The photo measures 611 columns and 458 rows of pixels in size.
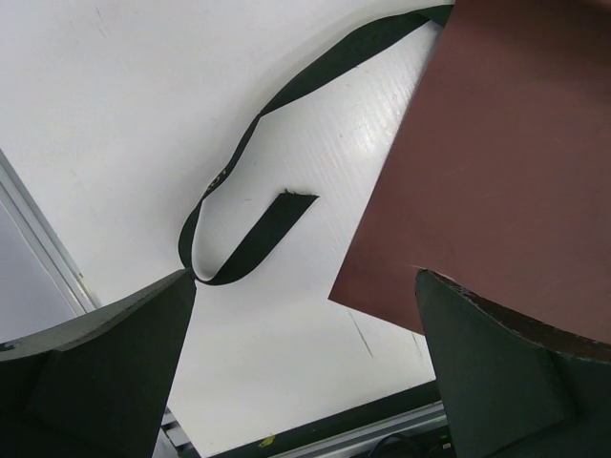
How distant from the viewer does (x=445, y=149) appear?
279 mm

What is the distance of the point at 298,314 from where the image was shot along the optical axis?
328 mm

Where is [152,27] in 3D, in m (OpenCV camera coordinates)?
(-0.102, -0.147, 0.284)

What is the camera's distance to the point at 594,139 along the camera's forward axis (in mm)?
262

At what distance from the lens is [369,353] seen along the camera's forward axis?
1.083 feet

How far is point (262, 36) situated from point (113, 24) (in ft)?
0.36

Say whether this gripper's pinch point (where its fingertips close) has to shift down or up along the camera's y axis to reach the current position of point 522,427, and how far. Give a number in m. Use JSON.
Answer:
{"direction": "down", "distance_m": 0.024}

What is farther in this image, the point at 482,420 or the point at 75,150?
the point at 75,150

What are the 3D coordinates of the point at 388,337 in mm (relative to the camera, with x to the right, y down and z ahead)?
(81, 93, 324)

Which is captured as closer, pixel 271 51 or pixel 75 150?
pixel 271 51

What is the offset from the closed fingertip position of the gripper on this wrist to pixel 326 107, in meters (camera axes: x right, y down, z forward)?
(0.026, -0.107, 0.136)

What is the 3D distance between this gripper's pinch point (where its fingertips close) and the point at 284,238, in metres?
0.16

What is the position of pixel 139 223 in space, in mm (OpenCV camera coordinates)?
(-128, -3, 325)

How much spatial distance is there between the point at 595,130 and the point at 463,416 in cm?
25.7

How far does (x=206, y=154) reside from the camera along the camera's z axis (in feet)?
1.00

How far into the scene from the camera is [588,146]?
263mm

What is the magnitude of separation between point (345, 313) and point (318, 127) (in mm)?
154

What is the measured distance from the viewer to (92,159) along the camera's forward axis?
1.035 feet

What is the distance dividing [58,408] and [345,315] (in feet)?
0.88

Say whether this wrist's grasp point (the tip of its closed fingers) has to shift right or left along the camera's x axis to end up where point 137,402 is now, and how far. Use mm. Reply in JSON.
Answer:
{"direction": "left", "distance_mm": 40}

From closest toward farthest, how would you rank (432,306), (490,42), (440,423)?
(432,306) < (490,42) < (440,423)

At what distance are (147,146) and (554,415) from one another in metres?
0.31

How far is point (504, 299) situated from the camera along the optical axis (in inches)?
11.74

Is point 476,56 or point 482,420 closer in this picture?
point 482,420

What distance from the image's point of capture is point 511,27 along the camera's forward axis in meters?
0.25

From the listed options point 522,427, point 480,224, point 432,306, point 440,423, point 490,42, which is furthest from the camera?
point 440,423

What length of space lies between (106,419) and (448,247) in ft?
0.88
